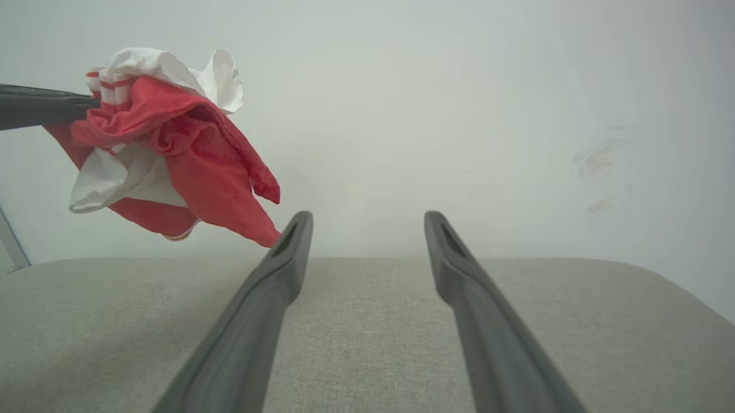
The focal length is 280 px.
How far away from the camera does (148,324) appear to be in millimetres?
313

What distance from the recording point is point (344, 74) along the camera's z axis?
1.625 ft

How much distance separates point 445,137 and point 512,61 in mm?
159

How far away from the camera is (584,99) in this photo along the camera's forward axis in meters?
0.458

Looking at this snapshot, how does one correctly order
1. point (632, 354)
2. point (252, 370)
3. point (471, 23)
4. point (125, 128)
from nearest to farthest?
point (252, 370), point (125, 128), point (632, 354), point (471, 23)

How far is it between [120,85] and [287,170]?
1.216 feet

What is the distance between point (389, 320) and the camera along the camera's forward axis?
0.979 ft

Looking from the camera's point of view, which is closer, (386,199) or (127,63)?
(127,63)

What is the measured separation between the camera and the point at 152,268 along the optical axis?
46.4cm

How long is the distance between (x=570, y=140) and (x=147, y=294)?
0.707 meters

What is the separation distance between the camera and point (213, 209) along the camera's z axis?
0.760ft

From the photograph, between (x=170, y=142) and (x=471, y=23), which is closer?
(x=170, y=142)

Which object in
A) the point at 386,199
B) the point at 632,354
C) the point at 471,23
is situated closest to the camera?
the point at 632,354

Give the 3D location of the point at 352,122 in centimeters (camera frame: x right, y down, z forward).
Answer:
(-2.4, -15.0, 52.1)

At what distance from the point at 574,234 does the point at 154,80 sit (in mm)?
675

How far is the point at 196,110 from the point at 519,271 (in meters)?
0.411

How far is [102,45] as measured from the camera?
1.738 ft

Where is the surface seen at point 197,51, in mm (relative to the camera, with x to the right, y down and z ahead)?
(-314, -283, 513)

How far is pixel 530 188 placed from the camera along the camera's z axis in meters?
0.519

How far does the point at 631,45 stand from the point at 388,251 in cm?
54.8

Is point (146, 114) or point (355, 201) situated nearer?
point (146, 114)

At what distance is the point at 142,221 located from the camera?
0.811 ft

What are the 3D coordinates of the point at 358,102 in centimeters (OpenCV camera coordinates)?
(-1.3, -18.3, 50.8)
